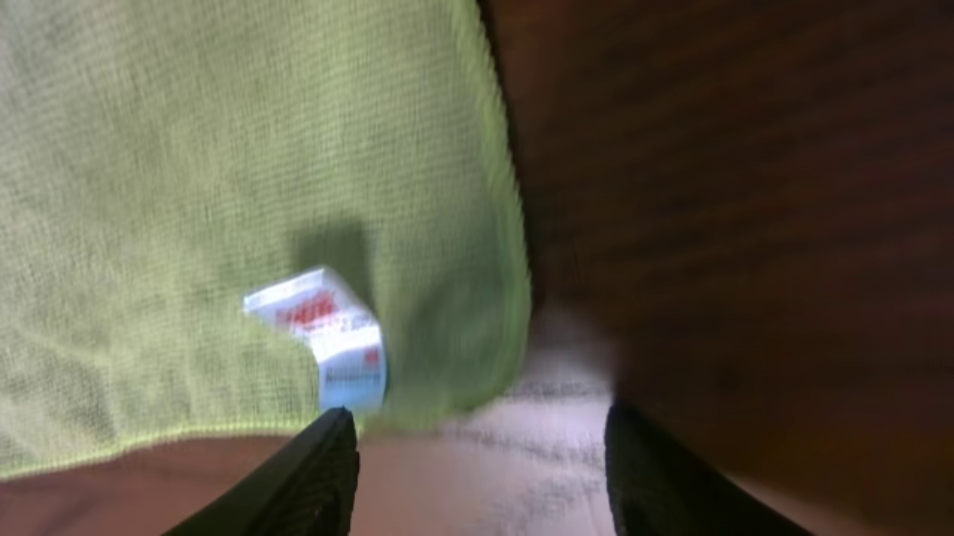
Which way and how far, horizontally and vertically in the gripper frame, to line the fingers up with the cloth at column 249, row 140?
2 inches left, 2 inches up
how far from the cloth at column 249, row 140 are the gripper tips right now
3 inches
